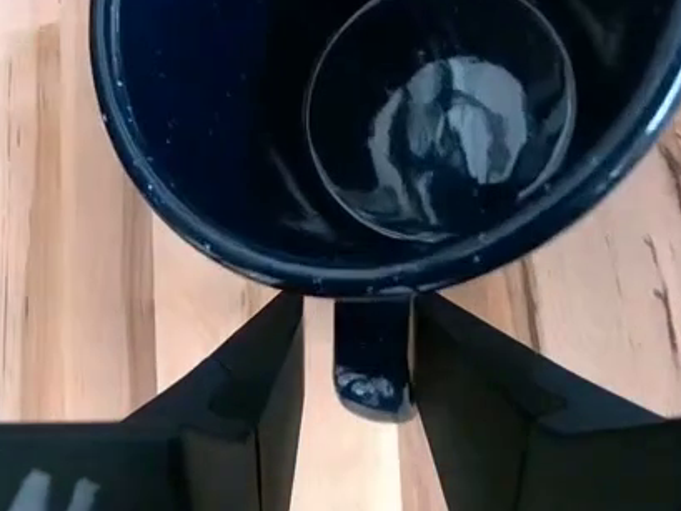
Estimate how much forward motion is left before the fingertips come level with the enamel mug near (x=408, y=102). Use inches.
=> 2.3 inches
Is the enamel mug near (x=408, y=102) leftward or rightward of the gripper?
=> right
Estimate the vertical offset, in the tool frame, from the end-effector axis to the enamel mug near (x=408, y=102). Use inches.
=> 1.3 inches up
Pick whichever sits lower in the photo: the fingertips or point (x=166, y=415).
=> point (x=166, y=415)
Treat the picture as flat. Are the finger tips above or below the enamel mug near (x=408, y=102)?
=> below
